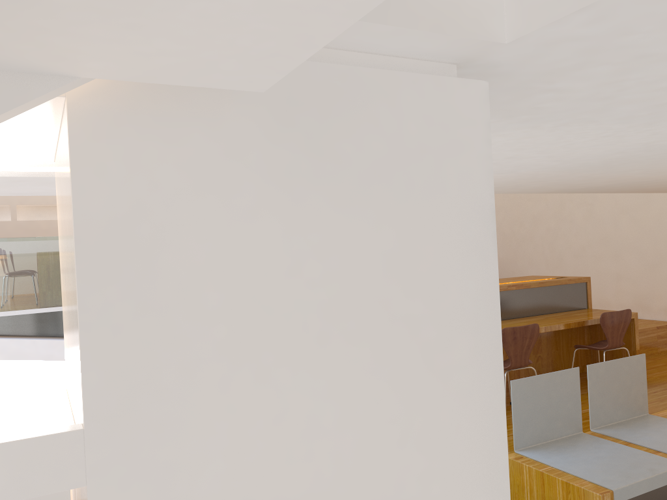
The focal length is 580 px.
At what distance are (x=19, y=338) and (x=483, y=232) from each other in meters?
6.55

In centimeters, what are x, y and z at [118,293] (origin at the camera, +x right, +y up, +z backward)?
(-19, -4, -50)

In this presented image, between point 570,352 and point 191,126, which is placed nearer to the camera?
point 191,126

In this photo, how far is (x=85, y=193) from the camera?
19.3 inches

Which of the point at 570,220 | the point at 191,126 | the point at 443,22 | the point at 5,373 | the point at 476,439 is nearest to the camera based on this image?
the point at 191,126

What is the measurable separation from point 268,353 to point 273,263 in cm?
9

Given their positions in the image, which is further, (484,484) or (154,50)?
(484,484)

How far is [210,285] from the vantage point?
1.77 ft

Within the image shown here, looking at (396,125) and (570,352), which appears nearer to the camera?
(396,125)

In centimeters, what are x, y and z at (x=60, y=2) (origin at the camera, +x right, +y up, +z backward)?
(-15, 14, -32)

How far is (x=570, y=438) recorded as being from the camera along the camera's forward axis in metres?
2.82

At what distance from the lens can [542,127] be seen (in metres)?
1.16

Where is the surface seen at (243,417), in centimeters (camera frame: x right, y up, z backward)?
(-9, -16, -55)

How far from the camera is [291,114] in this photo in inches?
22.9

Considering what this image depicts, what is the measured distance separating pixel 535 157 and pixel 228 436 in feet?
4.30

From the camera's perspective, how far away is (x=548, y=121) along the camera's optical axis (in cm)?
111

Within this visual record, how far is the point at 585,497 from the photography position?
7.45 feet

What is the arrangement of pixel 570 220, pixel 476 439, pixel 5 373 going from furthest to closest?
1. pixel 5 373
2. pixel 570 220
3. pixel 476 439

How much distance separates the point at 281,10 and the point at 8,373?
1075cm

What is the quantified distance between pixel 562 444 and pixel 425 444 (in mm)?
2419

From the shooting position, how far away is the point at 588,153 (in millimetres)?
1563

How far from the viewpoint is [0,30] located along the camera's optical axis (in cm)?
35

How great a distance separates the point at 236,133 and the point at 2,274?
21.0 feet
